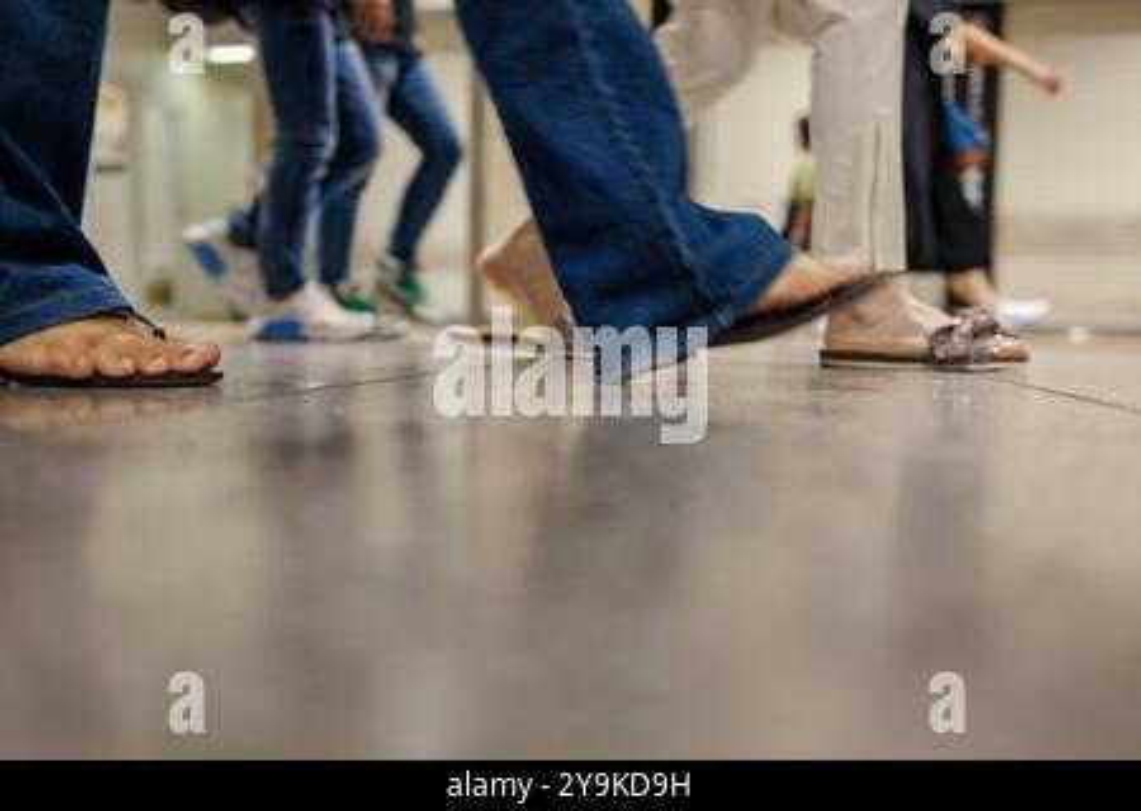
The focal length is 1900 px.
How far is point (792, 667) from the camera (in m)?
1.15
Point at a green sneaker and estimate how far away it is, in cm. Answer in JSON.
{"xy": [406, 290], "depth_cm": 405.6}
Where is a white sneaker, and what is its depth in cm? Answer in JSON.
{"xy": [310, 318], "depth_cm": 318.1}
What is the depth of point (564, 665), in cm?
115.0
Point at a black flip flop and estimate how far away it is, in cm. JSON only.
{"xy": [799, 312], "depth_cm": 179.0}
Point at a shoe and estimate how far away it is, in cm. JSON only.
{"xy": [936, 348], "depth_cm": 228.0}
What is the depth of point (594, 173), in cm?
171.7
